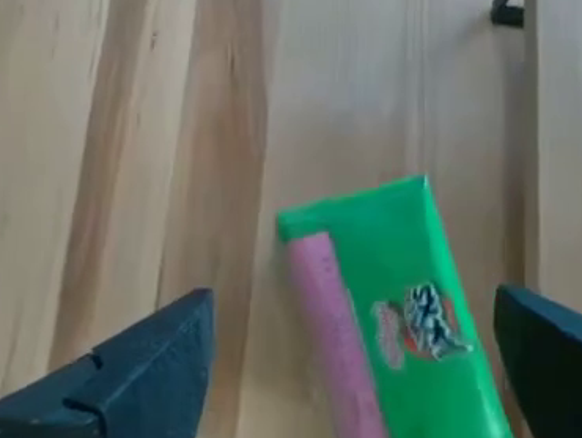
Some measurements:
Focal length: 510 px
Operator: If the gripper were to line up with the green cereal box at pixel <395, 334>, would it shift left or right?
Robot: Right.
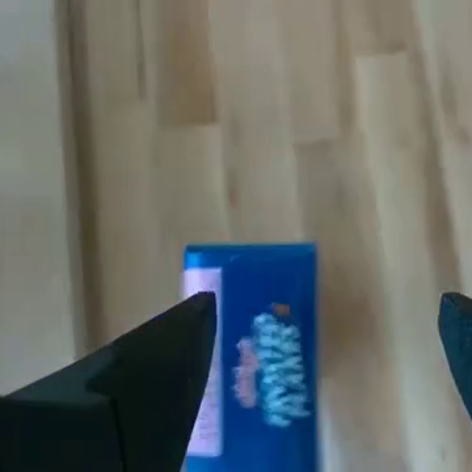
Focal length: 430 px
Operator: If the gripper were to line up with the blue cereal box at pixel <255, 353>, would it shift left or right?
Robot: Left.
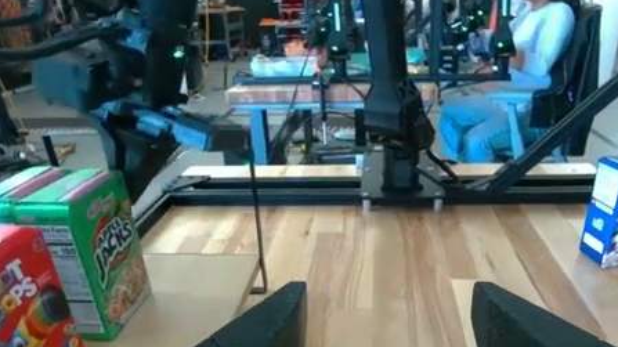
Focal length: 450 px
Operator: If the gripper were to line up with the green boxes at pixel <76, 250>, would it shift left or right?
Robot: Left.
